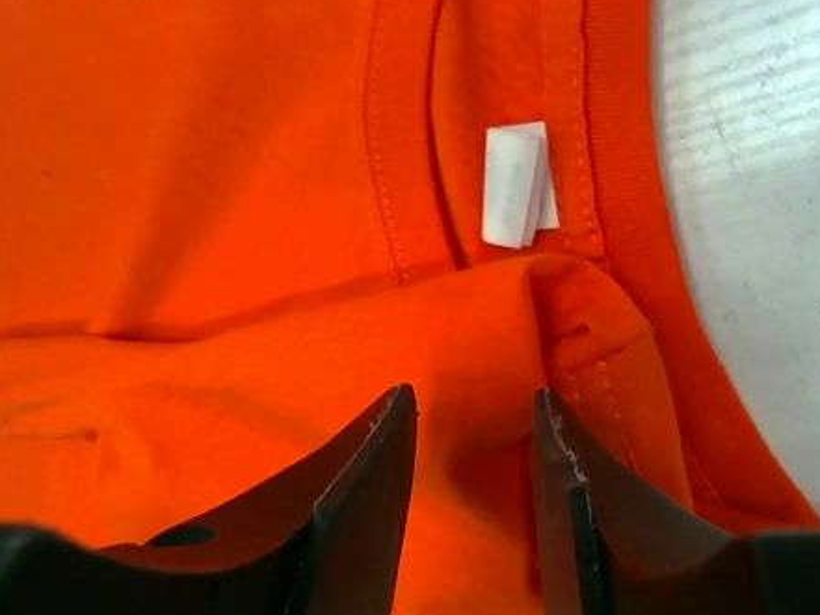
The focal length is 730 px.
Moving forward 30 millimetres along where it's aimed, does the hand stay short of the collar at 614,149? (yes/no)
yes
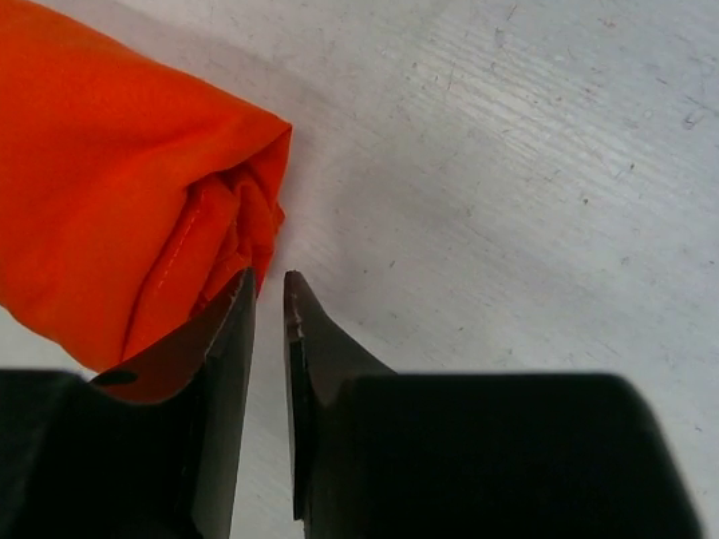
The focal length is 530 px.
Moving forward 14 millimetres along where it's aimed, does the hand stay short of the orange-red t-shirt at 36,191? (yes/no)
yes
